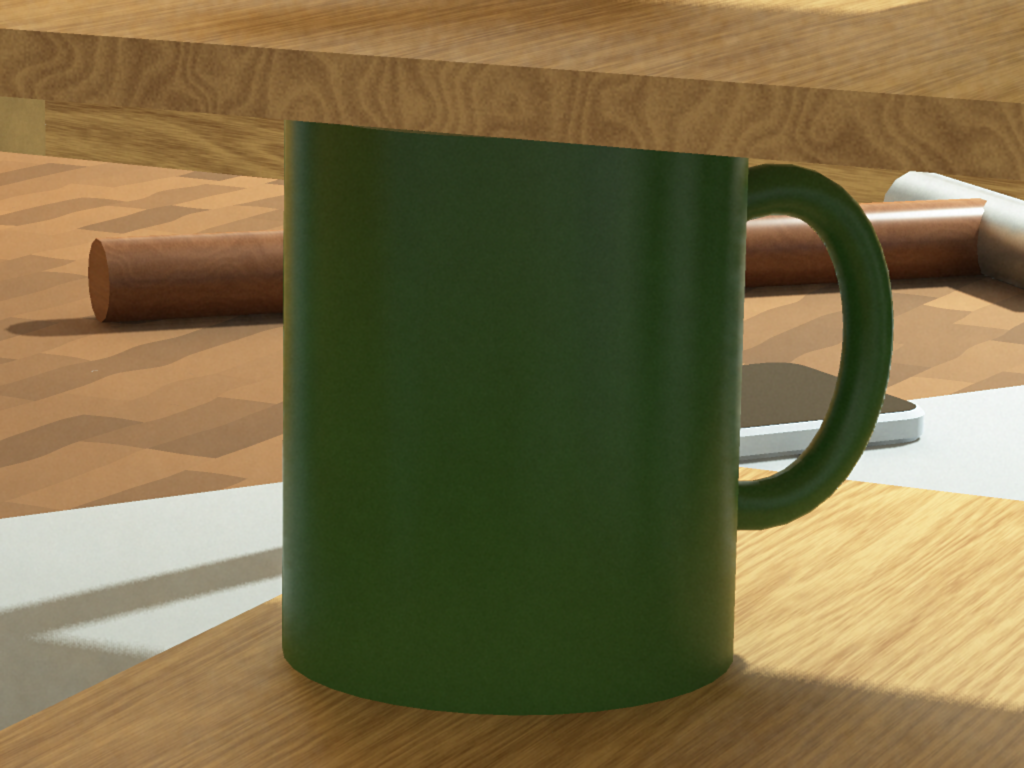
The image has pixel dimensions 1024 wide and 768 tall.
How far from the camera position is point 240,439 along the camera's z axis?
922 millimetres

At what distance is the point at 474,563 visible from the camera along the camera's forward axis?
0.65 m

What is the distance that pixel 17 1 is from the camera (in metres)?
0.59

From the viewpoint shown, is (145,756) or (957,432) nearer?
(145,756)

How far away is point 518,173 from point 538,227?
1.0cm

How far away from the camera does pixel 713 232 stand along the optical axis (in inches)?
25.63

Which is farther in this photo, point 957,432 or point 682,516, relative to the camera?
point 957,432

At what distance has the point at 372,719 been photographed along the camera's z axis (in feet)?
2.12

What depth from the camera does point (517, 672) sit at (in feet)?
2.13

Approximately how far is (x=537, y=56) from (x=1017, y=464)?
39.7cm

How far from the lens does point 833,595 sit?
0.73 m

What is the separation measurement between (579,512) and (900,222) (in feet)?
1.71

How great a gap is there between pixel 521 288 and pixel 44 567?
192 millimetres

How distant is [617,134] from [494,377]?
0.436 ft

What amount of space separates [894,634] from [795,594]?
3.3cm

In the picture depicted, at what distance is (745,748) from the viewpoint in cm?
63.3

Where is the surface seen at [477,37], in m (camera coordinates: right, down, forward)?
(-0.005, -0.053, 0.550)

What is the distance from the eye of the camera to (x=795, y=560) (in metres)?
0.76

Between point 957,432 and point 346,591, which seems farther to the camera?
point 957,432

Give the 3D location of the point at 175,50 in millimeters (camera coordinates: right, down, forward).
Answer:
(-50, -50, 538)

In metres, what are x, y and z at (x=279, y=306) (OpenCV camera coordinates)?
(-0.069, -0.023, 1.079)
